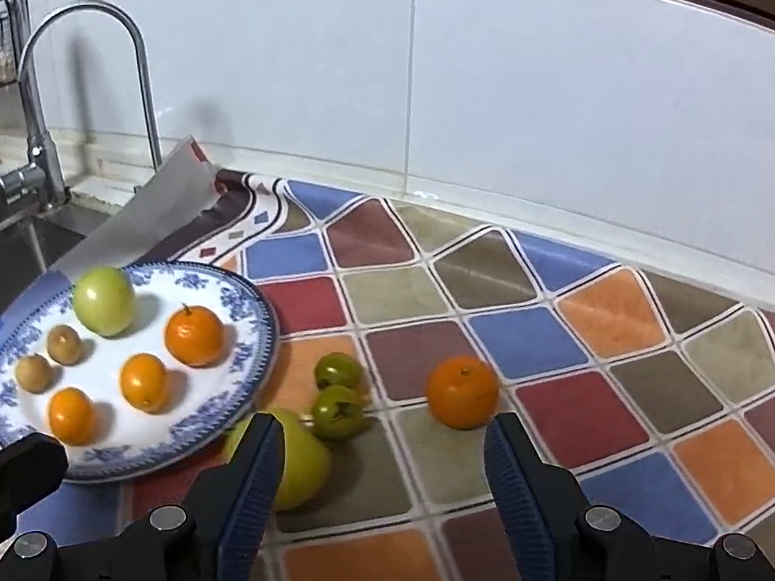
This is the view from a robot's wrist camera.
1. Which way should the camera pan to bring the blue-and-white plate near (132, 442) to the centre of the view, left or right?
1: right 2: left
2
2. Which half of the photo, left or right, would you crop off to get rid of the blue-and-white plate near (132, 442)?
1: right 2: left
2
